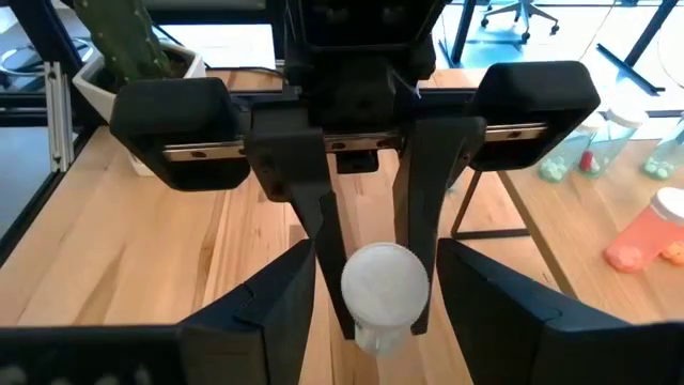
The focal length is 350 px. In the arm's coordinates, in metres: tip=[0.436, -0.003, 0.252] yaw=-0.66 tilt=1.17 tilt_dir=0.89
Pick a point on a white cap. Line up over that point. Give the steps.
White cap: at (386, 287)
Where the gripper would land: (382, 251)
Gap right in the picture: about 0.000 m
Gap up in the picture: about -0.014 m
Picture right, in the arm's axes = (cos(yaw), sin(yaw)) = (cos(-0.66), sin(-0.66)) = (0.790, -0.613)
Picture up, in the arm's axes = (-sin(yaw), cos(yaw)) = (0.613, 0.790)
Move = gap right * picture right + gap up * picture up = 0.000 * (0.790, -0.613) + (-0.014) * (0.613, 0.790) = (-0.009, -0.011) m
New position = tip + move = (0.436, -0.003) + (-0.009, -0.011) = (0.427, -0.014) m
Distance to move = sqrt((-0.009)^2 + (-0.011)^2) = 0.014 m
Lined up before moving (within 0.02 m)? 0.014 < 0.02, so yes
